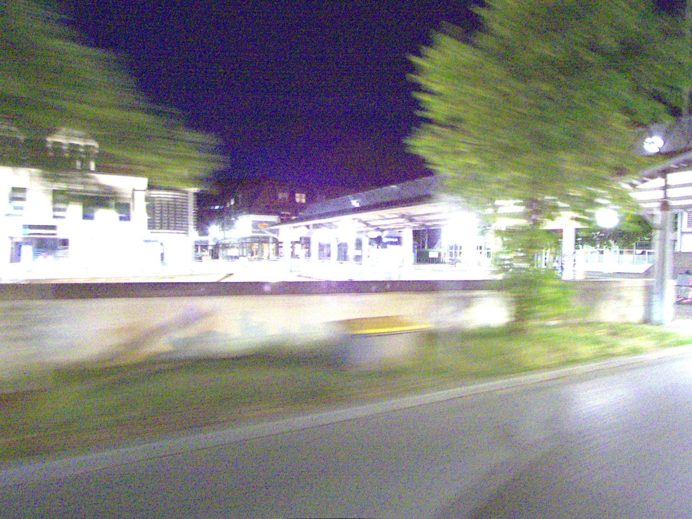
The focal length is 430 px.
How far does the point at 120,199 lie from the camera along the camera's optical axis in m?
3.88

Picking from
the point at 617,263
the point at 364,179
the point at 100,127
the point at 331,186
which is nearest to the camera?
the point at 100,127

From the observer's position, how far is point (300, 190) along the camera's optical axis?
62.3 m

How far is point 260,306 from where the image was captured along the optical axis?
6.33m

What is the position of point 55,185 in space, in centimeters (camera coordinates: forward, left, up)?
(391, 271, 66)

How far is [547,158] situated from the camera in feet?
20.4

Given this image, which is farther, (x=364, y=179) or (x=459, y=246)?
(x=459, y=246)

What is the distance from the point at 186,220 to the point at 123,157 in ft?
103

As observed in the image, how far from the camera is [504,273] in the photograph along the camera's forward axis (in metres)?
7.41

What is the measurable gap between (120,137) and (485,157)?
17.4 ft

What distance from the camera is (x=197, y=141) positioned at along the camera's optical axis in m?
4.91

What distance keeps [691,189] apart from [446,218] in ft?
44.4

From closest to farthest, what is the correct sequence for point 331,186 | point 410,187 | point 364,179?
1. point 410,187
2. point 331,186
3. point 364,179

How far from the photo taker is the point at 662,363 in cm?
654

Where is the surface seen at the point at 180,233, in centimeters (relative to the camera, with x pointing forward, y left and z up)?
(3574, 1401, 209)

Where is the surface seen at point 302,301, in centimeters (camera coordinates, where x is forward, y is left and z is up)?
(667, 68, -64)

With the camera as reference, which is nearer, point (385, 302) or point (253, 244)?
point (385, 302)

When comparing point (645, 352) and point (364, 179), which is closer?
point (645, 352)

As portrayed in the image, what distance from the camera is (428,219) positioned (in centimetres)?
2745

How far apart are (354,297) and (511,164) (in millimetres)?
3196

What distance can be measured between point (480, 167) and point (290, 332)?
413 centimetres

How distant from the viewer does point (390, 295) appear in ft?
24.3

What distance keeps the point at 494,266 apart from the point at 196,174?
5417 mm
